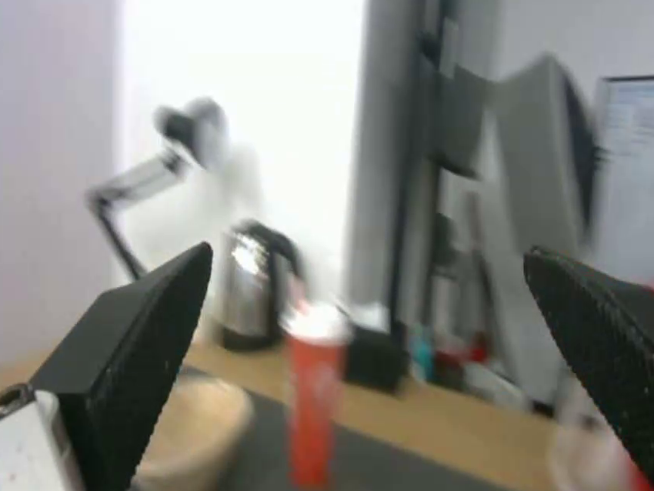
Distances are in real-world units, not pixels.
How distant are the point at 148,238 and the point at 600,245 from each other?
2.635m

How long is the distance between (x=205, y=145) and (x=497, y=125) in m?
1.522

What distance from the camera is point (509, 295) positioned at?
3.117 metres

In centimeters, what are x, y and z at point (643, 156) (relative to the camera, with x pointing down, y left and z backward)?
(-40.4, -191.4, -219.5)

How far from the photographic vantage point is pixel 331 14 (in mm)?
914

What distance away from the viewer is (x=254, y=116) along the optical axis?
1.022 meters

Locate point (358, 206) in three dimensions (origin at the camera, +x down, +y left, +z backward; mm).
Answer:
(-76, -81, -962)

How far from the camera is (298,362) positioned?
0.502 m

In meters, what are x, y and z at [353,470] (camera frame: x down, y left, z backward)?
(0.262, -0.041, -0.574)

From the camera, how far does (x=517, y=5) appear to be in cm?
257.7

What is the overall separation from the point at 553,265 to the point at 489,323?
120.55 inches

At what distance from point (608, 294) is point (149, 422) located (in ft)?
0.365

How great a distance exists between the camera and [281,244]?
36.67 inches

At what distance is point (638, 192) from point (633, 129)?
0.952ft

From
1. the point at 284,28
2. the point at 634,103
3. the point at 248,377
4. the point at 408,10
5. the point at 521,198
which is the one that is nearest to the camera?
the point at 248,377

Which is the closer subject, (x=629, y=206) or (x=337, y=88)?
(x=337, y=88)

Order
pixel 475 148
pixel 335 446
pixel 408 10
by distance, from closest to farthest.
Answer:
pixel 335 446 < pixel 408 10 < pixel 475 148

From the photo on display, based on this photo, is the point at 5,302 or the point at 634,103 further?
the point at 634,103

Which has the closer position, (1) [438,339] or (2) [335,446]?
(2) [335,446]

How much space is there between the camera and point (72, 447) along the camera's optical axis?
0.070m

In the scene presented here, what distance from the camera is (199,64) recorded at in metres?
1.084

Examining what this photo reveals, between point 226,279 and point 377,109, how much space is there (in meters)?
0.513

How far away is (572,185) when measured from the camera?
1.541 m
